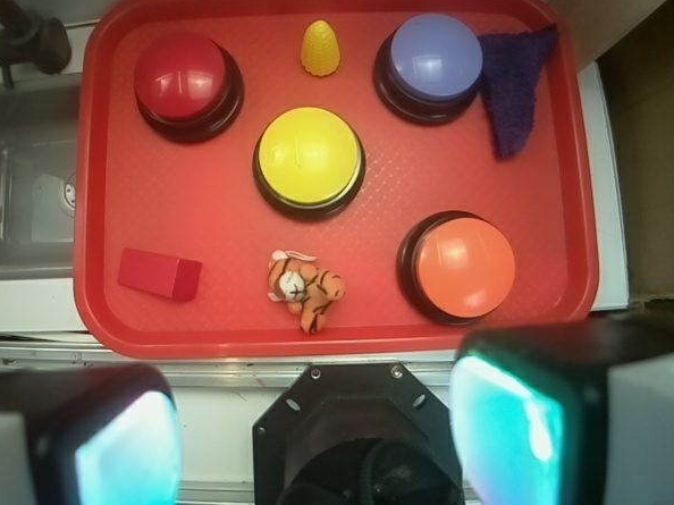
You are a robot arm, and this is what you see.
Operator: Based on this photo, what's the distance between the big red tray at pixel (204,203) and the red button at pixel (183,78)? Give it in centimetres. Digits only.
Robot: 9.6
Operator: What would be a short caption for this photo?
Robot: Colourful buttons and small items on a tray
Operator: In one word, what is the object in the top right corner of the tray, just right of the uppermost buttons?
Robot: Cloth
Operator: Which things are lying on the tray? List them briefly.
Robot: Four buttons, toy tiger, red block, yellow corn-like toy, purple cloth
Operator: what depth is the red button at pixel (183,78) at
Give it in centimetres. Digits only.
Robot: 27.4
